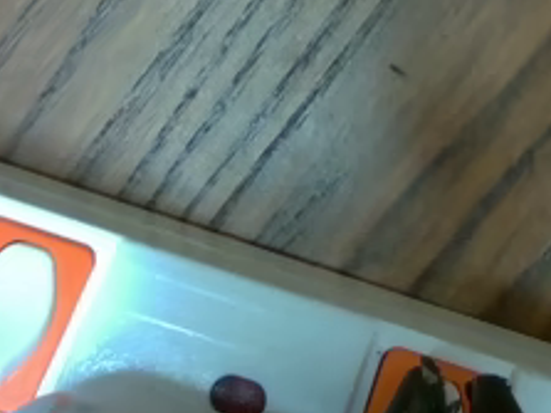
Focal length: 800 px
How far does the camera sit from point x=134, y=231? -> 11.5cm
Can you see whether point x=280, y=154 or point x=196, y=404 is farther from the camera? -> Point x=280, y=154
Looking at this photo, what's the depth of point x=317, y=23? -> 12.1cm
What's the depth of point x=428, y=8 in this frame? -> 11.8cm
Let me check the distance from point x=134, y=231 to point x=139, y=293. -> 1.1cm
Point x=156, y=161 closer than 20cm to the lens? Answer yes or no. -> Yes
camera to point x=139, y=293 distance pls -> 10.8cm
